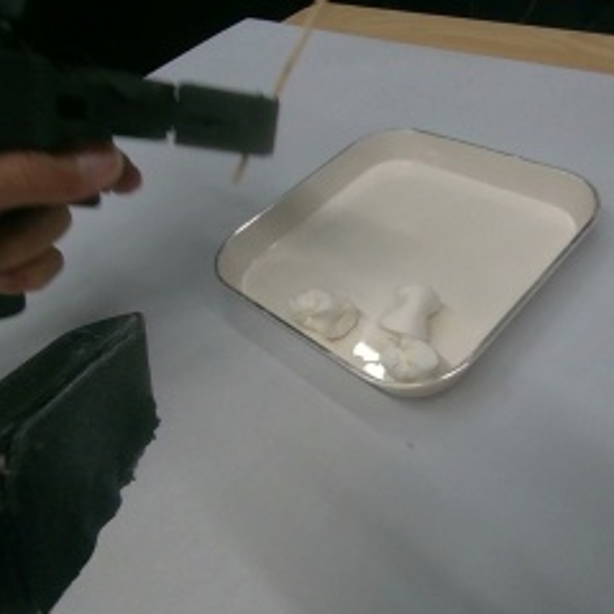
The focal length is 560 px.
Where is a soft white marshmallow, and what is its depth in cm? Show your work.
Location: (321, 310)
Opposite edges: (293, 299), (354, 326)
Size in the image = sqrt((354 - 293)^2 + (326 - 299)^2) = 67 px
True size: about 3.0 cm
Depth = focal length * true size / size in the image = 560 * 3.0 / 67 = 25.1 cm
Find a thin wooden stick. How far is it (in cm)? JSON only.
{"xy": [287, 70], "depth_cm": 46.8}
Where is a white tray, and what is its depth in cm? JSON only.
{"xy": [428, 211], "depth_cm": 30.1}
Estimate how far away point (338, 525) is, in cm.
19.5
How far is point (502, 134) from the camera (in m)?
0.340
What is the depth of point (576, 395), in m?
0.210
